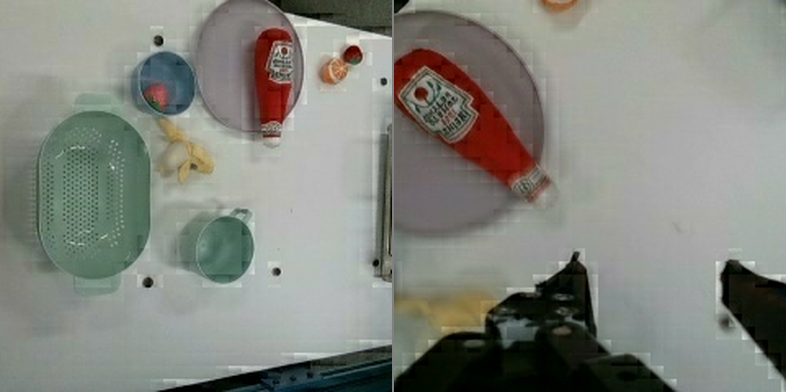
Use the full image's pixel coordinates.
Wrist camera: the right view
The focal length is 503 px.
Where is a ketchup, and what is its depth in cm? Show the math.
Position in the image: (473, 123)
Edge pixels: (397, 62), (554, 190)
Apparent span = √((554 - 397)² + (190 - 62)²) = 203 px
Real span ≈ 21.8 cm
Depth = focal length × real span / apparent span = 503 × 21.8 / 203 = 54.0 cm
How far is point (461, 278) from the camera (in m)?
0.578
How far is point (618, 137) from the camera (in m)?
0.582
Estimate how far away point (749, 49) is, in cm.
59.1
